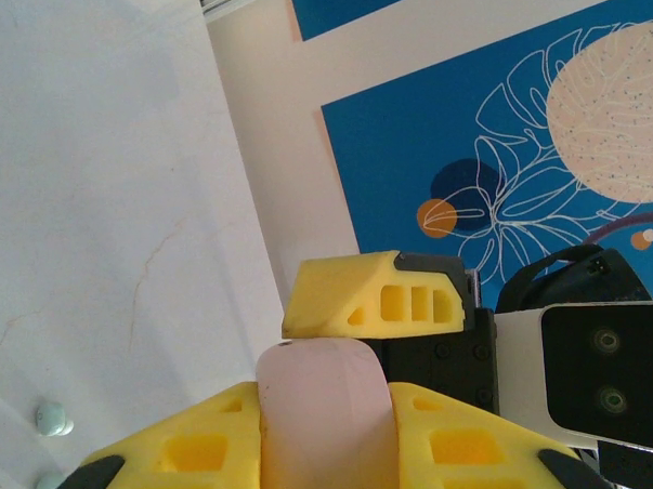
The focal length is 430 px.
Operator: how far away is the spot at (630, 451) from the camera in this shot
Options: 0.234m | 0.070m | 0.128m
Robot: 0.128m
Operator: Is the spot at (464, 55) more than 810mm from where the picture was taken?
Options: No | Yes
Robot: No
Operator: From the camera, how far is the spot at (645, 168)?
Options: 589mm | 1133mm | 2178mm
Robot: 589mm
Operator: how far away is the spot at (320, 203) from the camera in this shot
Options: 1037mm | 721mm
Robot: 721mm
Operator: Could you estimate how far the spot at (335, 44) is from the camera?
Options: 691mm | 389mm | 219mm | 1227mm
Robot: 691mm
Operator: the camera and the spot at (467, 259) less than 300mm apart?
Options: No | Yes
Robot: No
